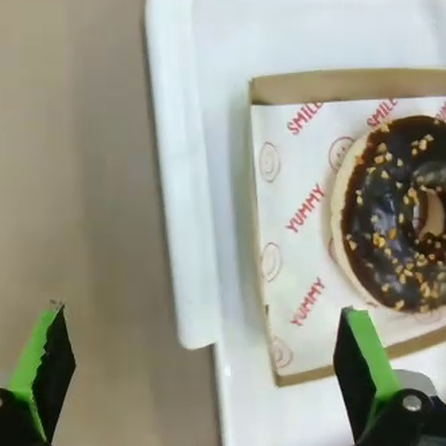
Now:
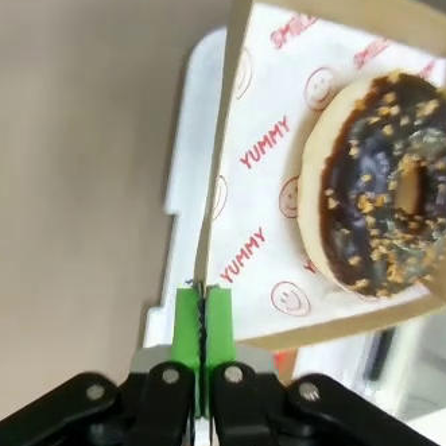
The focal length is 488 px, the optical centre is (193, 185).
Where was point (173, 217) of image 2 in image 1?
[211, 346]
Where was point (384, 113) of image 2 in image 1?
moved
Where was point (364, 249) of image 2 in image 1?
moved
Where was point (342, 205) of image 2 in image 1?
moved
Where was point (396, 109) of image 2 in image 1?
moved
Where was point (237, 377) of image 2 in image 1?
on the gripper
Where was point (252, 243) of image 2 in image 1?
moved
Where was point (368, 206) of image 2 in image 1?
moved
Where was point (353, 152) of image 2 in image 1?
moved
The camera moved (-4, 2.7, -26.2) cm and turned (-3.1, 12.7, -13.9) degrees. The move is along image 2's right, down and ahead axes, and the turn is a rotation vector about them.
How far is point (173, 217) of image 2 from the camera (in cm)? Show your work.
Match in image 1: (211, 346)
Lens distortion: too large to triangulate
Depth by eye ≈ 48.4 cm
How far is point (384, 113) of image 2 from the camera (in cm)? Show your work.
Match in image 1: it moved, so can't triangulate
Depth by eye ≈ 17.2 cm
